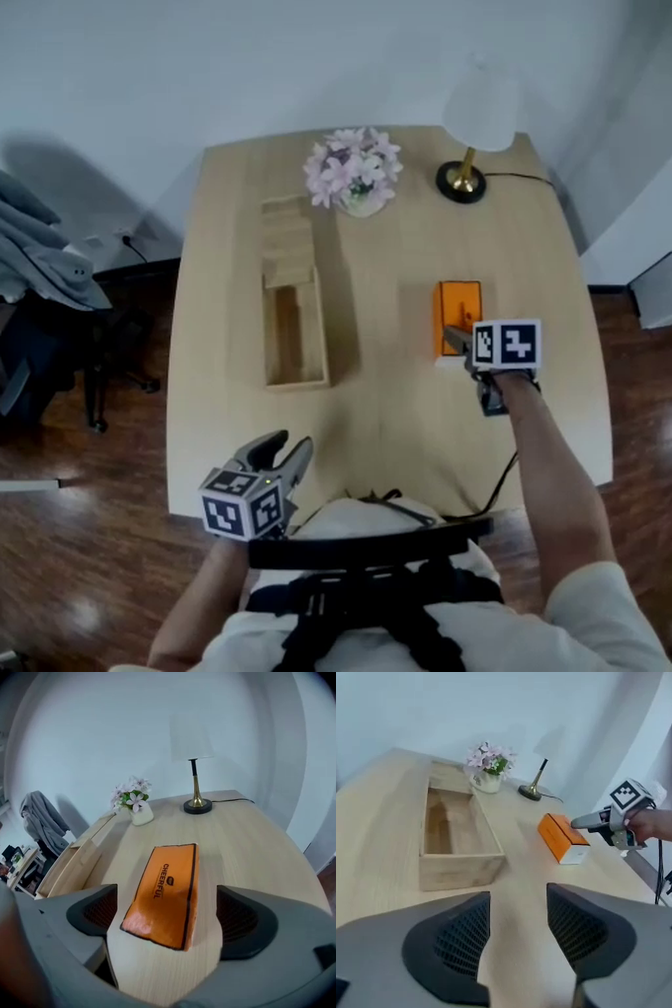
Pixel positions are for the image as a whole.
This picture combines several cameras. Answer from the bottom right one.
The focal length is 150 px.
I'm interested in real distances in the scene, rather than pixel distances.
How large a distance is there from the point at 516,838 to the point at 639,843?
0.989 ft

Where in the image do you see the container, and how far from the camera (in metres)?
(455, 837), 0.308 metres

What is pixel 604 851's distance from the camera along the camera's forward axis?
537 millimetres

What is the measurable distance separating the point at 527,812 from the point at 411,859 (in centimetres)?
42.3

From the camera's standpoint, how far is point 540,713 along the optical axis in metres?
0.633

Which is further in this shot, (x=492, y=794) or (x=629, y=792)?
(x=492, y=794)

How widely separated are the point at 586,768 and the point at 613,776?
8.83 inches

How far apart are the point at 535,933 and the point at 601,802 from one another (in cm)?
108.8

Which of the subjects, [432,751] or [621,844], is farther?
[432,751]

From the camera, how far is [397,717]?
1.542 ft

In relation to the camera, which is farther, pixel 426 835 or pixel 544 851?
pixel 544 851

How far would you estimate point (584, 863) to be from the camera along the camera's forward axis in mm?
427

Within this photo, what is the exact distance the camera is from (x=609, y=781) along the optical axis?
855 mm

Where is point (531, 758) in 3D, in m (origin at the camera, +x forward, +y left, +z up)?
(0.814, -0.161, 0.499)

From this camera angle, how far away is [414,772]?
456 millimetres

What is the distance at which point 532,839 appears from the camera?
42.3cm

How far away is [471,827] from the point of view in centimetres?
32.7

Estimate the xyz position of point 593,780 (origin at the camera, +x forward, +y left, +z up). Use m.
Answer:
(0.947, -0.677, 0.442)
